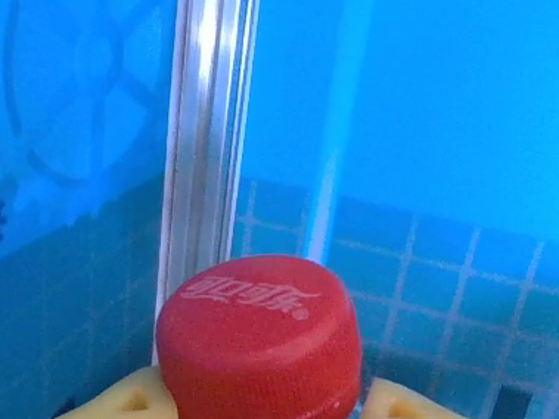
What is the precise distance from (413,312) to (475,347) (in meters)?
0.046

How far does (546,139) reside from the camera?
1.090 ft

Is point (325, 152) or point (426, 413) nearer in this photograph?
point (426, 413)

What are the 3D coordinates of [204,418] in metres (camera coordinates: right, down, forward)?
(-0.010, 0.028, 0.077)

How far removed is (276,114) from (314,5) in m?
0.070

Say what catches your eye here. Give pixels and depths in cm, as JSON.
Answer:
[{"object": "red cap", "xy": [258, 347], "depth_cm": 7.5}]

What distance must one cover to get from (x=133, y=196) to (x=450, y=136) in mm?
190

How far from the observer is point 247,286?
0.291ft

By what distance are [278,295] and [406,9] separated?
284 millimetres

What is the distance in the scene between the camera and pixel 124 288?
34.0 cm

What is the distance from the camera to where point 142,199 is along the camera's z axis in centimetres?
33.6

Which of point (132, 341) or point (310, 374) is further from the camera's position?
point (132, 341)

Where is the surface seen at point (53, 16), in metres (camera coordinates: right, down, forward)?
(-0.090, -0.076, 0.223)

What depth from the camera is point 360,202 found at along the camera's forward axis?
0.374 meters

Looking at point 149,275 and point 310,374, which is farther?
point 149,275

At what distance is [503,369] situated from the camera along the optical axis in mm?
383

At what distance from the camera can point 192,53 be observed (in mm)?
331

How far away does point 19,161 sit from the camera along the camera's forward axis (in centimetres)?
22.5
